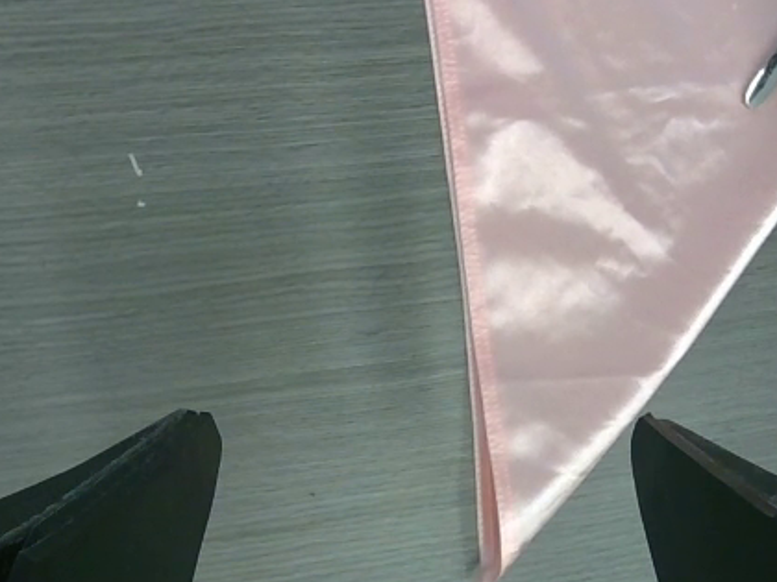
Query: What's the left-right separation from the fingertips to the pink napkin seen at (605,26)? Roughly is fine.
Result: Right: 9 centimeters
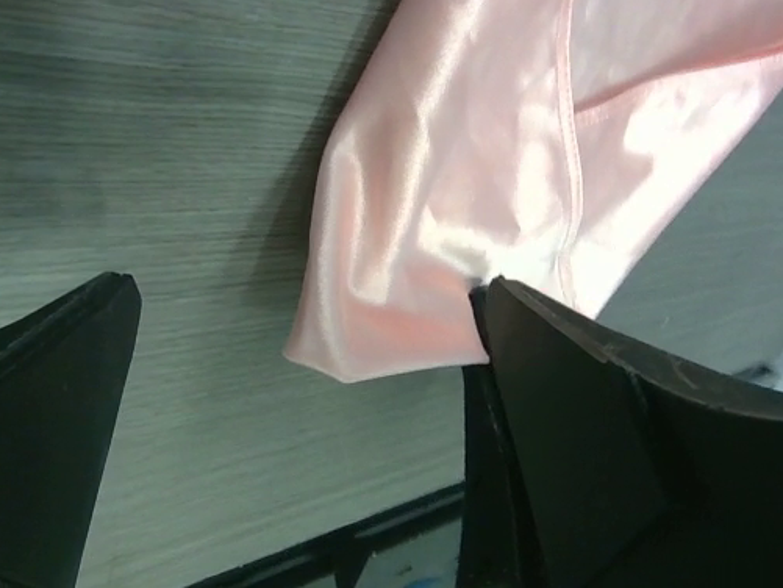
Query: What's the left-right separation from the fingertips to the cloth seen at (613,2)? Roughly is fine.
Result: Right: 12 centimeters
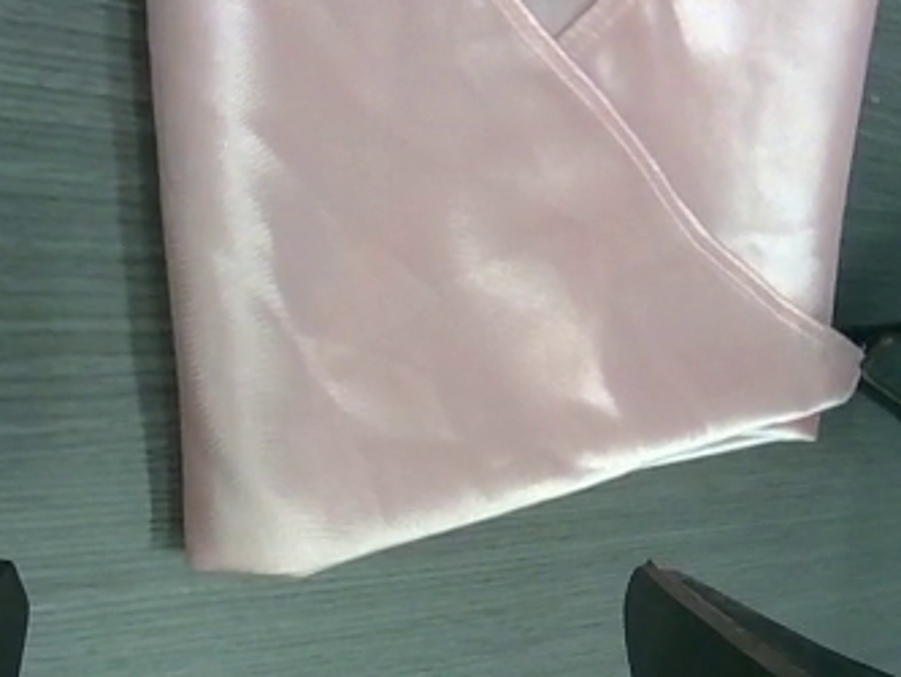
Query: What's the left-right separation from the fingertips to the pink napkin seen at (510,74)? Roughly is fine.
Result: Right: 5 centimeters
